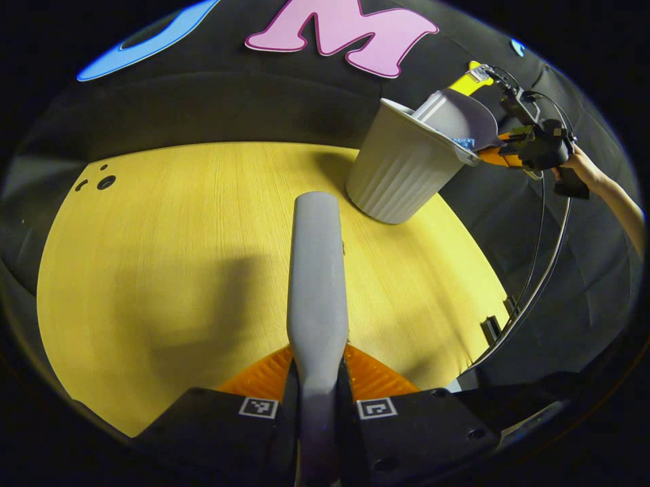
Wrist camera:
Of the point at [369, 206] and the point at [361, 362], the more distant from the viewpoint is the point at [369, 206].
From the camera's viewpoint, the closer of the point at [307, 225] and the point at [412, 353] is the point at [307, 225].
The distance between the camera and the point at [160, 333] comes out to 8 inches.
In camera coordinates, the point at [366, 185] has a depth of 16 inches.
